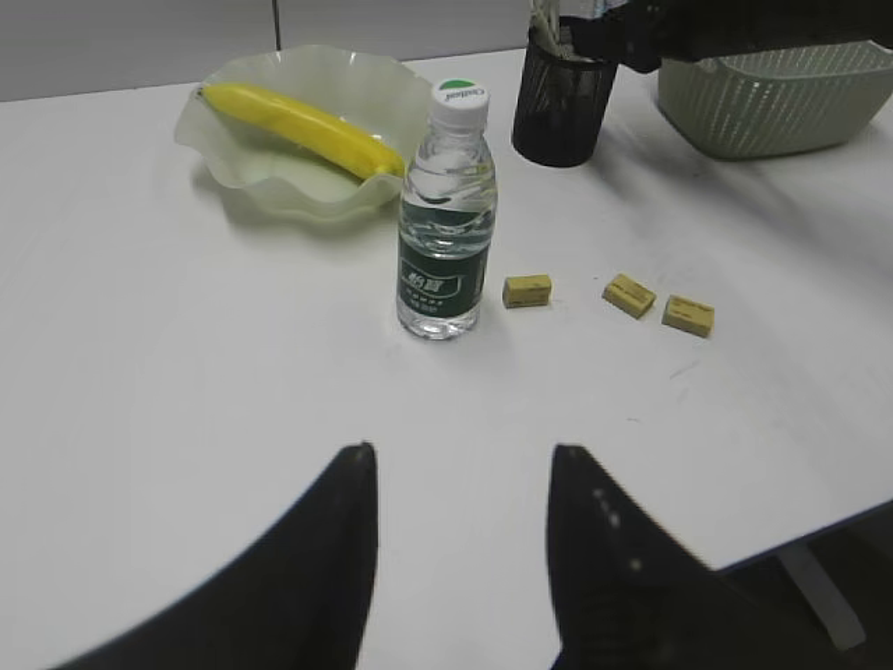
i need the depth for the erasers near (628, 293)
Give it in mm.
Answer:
Around 494 mm.
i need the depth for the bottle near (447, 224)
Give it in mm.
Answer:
Around 392 mm.
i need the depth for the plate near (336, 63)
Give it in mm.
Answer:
Around 611 mm.
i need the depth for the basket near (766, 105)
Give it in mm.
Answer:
Around 587 mm.
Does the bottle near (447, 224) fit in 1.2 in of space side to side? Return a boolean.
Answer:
false
